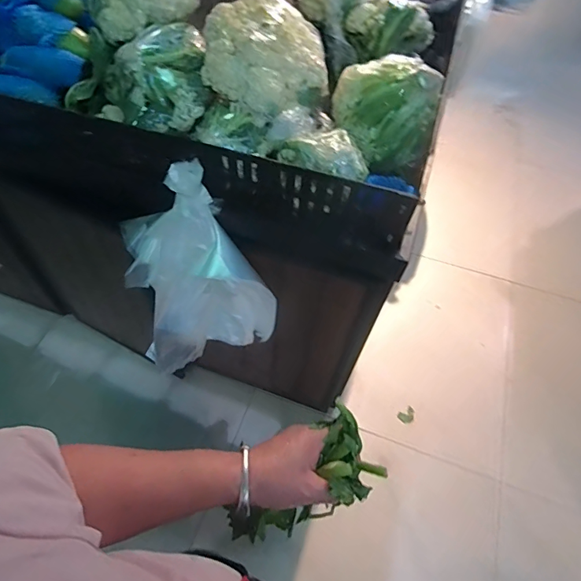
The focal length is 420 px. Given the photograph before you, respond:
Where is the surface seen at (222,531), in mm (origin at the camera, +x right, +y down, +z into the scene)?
(-215, 737, 1296)

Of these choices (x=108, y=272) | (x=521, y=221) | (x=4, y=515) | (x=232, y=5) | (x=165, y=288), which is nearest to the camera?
(x=4, y=515)

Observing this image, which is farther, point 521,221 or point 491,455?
point 521,221

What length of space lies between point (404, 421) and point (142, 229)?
1071 millimetres

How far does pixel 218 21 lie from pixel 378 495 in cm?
133.6

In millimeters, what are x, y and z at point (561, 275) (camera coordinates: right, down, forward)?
(1152, -67, 1923)

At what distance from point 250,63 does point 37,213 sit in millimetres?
757

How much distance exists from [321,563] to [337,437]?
1.158 metres

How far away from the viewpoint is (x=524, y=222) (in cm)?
212.7

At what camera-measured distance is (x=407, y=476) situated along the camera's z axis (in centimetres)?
133.2

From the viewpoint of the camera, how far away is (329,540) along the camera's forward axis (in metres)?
1.347

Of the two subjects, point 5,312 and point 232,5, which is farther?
point 5,312

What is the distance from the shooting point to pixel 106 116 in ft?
2.436

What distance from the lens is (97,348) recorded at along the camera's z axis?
5.031ft

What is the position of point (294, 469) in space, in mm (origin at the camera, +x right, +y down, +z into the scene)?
(2, 162, 388)

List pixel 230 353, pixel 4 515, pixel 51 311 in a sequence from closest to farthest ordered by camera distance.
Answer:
pixel 4 515
pixel 230 353
pixel 51 311

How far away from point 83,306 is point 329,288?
0.969 metres

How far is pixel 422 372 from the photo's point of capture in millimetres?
1638

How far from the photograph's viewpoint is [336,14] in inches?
33.88

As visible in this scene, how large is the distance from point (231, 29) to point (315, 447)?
0.657 metres

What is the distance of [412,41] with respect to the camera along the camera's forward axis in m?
0.906

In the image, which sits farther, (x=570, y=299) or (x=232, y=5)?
(x=570, y=299)

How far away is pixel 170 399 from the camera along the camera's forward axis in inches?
56.95
